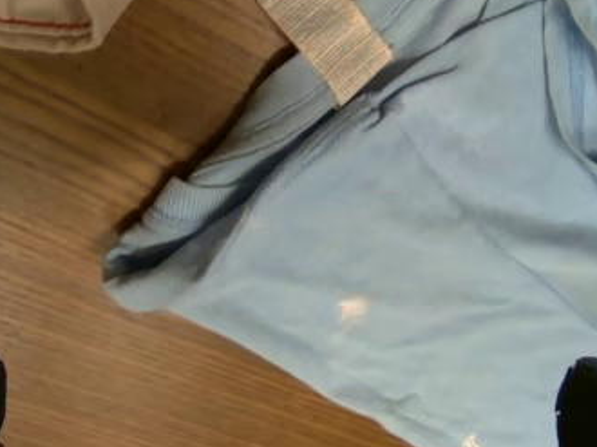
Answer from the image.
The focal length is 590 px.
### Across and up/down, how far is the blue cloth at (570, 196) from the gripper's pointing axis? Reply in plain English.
The sideways and vertical offset from the gripper's axis to the blue cloth at (570, 196) is 4.9 inches right and 1.9 inches down.

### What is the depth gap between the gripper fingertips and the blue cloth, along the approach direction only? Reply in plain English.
To be level with the blue cloth, the gripper must still advance 6.0 inches.

